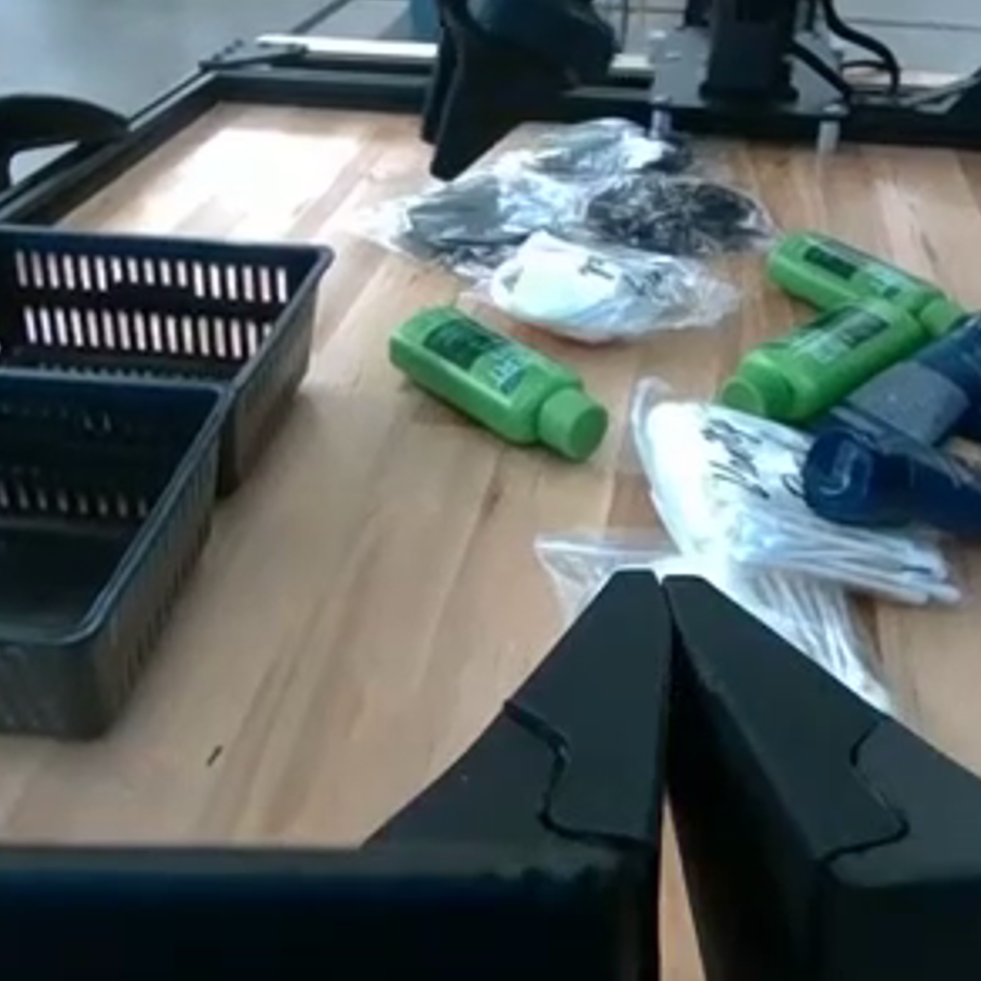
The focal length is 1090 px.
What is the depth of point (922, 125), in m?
0.73
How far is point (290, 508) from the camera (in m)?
0.39
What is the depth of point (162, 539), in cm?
30.7
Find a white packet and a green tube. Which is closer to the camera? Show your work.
White packet: pixel (723, 455), depth: about 35.4 cm
Green tube: pixel (515, 391), depth: about 41.1 cm
Compare the depths: 35.4 < 41.1
Answer: white packet
